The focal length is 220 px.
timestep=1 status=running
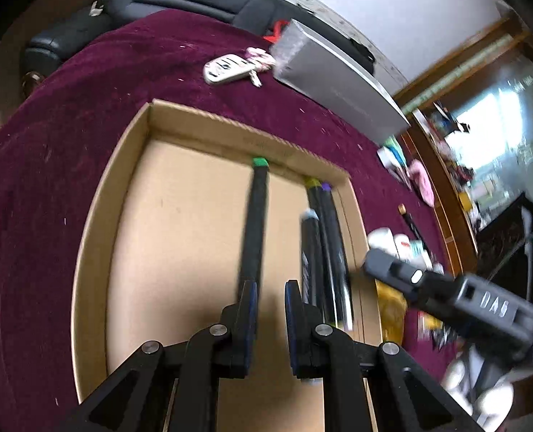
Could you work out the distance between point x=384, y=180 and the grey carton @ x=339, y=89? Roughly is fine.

about 19 cm

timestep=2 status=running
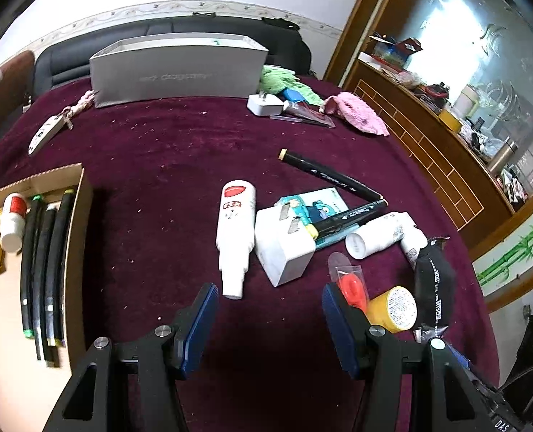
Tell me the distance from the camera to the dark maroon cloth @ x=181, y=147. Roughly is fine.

about 24 cm

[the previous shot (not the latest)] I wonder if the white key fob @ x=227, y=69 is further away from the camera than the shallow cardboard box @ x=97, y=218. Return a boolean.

true

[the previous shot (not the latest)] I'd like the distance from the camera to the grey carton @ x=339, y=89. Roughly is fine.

about 32 cm

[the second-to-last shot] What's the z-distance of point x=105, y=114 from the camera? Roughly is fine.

about 13 cm

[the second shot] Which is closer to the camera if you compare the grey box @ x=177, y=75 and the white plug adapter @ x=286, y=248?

the white plug adapter

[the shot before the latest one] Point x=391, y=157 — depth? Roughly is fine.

about 41 cm

